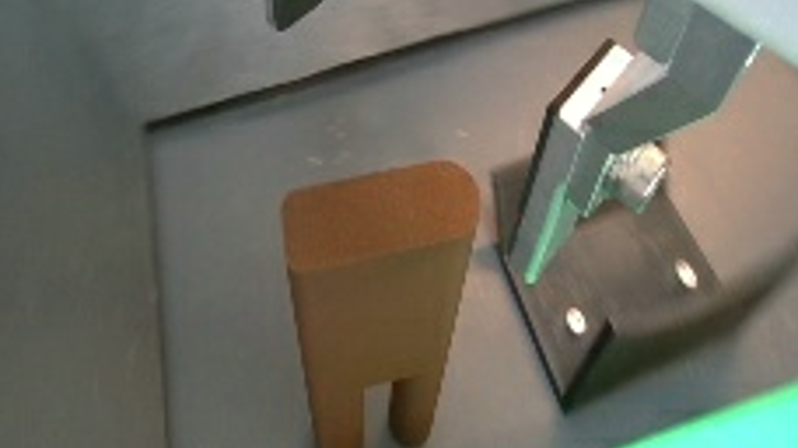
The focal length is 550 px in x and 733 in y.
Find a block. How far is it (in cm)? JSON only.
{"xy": [376, 260], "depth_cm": 16.7}
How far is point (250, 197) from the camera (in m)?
0.362
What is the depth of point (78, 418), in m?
0.253
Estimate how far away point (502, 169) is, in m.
0.326
